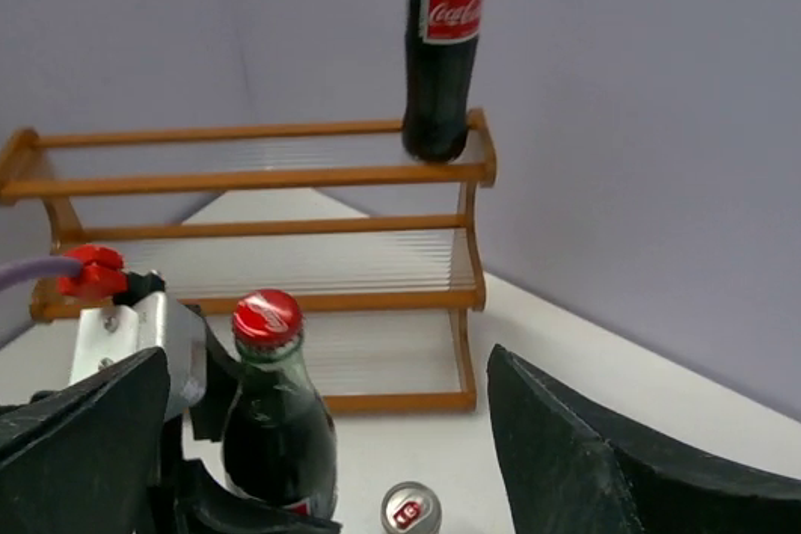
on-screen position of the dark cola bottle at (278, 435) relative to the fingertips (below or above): Below.
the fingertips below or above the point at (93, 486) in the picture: Above.
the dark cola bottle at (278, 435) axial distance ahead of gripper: 42 mm.
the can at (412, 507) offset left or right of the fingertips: Right by 62 mm.
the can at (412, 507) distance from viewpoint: 503 mm.
